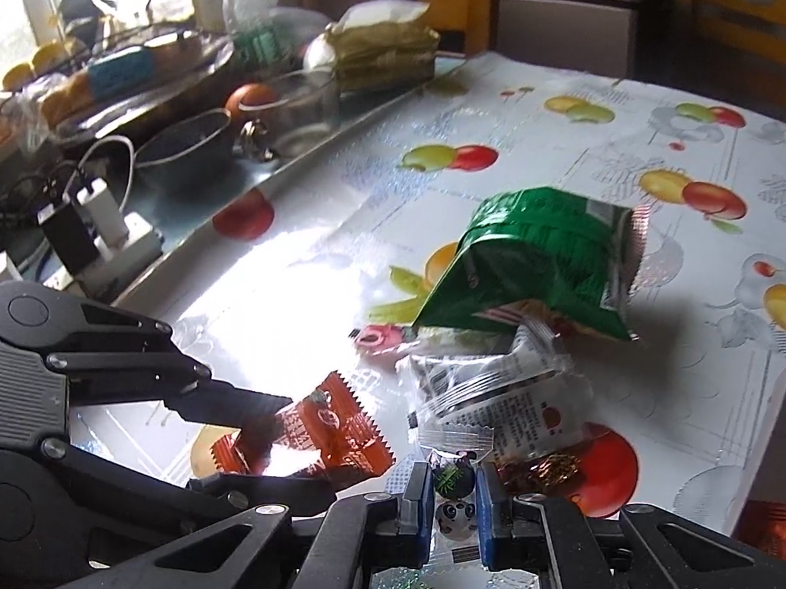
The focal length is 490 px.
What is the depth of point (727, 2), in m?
0.888
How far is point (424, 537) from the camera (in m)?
0.094
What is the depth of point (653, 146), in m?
0.446
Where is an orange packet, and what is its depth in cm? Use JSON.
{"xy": [770, 526], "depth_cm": 18.6}
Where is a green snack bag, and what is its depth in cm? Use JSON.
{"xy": [550, 254], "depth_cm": 24.2}
